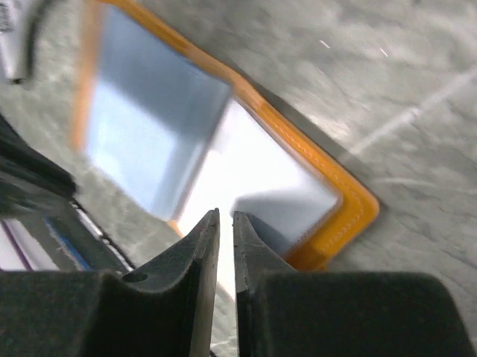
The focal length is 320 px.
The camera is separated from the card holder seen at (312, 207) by five inches.
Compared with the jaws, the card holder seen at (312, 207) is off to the right.
